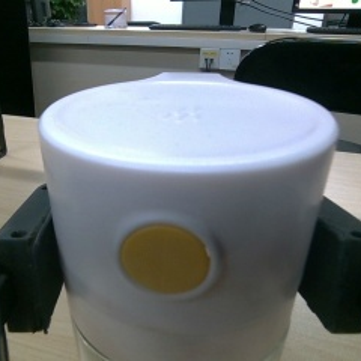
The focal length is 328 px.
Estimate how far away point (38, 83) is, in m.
1.704
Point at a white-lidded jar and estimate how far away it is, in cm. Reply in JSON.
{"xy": [186, 203], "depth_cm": 5.3}
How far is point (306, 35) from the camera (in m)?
1.304
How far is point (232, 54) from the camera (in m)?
1.369
